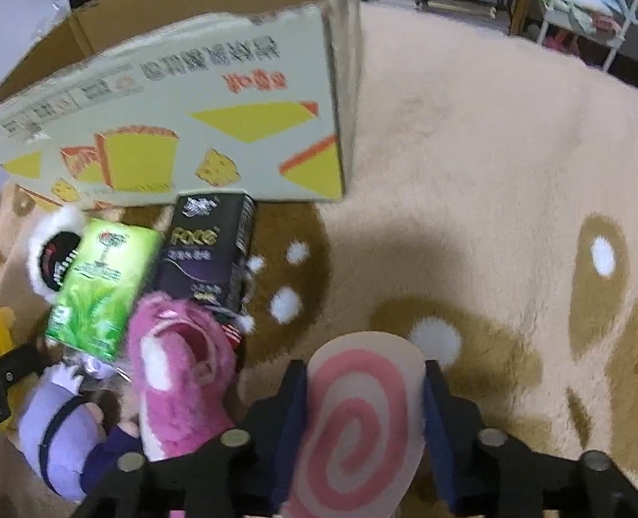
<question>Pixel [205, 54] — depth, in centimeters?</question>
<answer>11.3 cm.</answer>
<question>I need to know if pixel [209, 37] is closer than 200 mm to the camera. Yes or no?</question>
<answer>Yes</answer>
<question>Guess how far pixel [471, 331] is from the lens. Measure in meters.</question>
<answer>It's 0.161 m away.</answer>
